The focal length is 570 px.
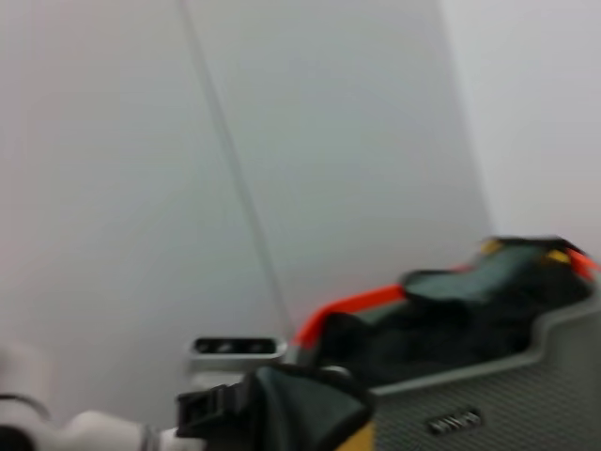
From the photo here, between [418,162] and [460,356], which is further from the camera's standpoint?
[418,162]

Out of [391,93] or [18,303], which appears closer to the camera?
[18,303]

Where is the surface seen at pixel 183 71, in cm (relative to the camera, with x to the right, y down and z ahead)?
(-17.6, -22.2, 81.6)

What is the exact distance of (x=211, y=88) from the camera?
32.70 inches

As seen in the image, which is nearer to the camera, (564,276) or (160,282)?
(564,276)

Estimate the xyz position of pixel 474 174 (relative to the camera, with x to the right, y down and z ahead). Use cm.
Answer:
(28.4, -8.9, 96.7)

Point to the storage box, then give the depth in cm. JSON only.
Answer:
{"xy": [497, 399], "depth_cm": 61.4}

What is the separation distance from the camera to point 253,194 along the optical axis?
2.819 ft

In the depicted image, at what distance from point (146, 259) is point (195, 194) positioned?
11.6cm

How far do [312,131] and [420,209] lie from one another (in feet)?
0.742

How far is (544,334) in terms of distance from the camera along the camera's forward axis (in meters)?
0.585

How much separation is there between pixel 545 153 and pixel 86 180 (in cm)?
64.4

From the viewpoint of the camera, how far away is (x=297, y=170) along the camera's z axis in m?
0.877

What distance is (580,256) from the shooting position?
745 mm

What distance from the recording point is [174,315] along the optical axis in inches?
32.92

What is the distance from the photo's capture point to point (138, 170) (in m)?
0.809

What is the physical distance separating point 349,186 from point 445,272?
0.198 meters

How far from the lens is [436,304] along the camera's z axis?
32.71 inches
